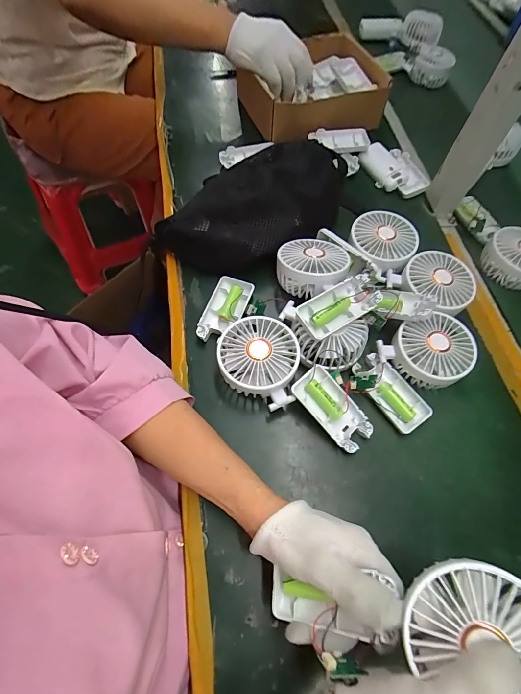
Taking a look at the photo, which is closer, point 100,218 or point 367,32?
point 367,32

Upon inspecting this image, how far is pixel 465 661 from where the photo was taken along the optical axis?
0.170 meters

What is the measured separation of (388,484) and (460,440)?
0.100 meters

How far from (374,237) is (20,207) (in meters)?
1.961

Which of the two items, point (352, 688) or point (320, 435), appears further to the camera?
point (320, 435)

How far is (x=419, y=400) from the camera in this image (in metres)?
0.366

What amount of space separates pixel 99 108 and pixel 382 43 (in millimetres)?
656

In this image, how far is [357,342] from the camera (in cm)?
37.5

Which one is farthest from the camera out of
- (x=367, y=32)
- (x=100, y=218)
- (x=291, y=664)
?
(x=100, y=218)

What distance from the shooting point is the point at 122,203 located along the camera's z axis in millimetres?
1372

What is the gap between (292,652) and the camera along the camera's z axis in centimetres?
27.1

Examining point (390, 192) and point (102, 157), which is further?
point (102, 157)

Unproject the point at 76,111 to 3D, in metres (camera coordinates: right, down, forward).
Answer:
(-0.443, -0.564, 0.891)

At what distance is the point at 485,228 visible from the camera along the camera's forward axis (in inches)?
20.06

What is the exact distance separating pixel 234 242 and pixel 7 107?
729 mm

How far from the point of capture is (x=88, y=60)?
29.60 inches

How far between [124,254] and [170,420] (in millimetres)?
975

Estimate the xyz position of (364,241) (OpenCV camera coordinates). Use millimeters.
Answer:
(136, -135, 448)

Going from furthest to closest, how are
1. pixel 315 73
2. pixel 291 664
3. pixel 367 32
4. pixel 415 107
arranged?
pixel 367 32 > pixel 415 107 > pixel 315 73 > pixel 291 664

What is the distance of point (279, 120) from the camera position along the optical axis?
57.9cm

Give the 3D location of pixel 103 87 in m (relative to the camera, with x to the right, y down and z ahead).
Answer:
(-0.338, -0.558, 0.801)

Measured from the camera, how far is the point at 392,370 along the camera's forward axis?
0.387 meters

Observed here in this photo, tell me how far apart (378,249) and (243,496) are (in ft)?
1.162
